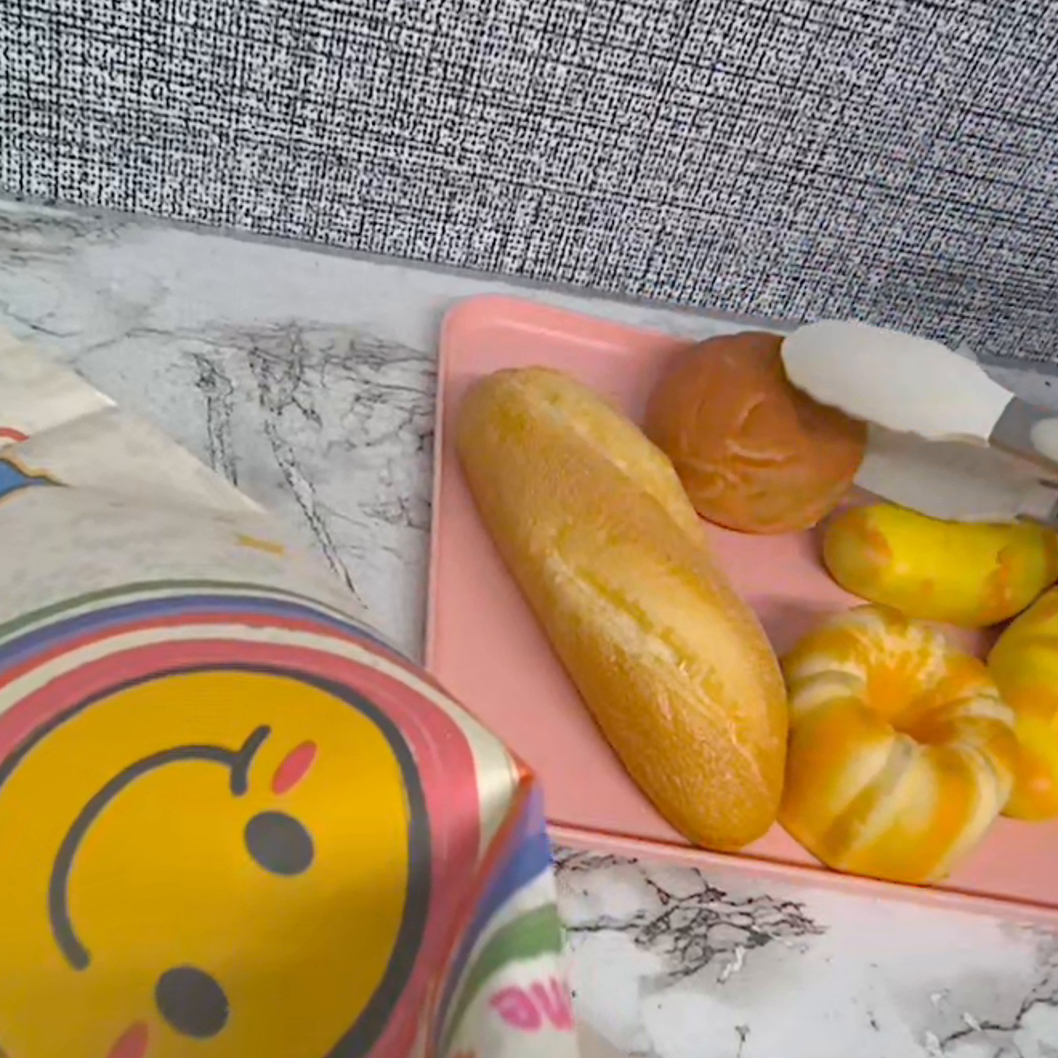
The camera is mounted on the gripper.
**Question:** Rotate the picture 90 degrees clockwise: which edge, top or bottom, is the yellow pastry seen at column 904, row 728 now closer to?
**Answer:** Bottom.

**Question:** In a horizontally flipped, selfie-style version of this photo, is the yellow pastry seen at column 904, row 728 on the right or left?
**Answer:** Left.

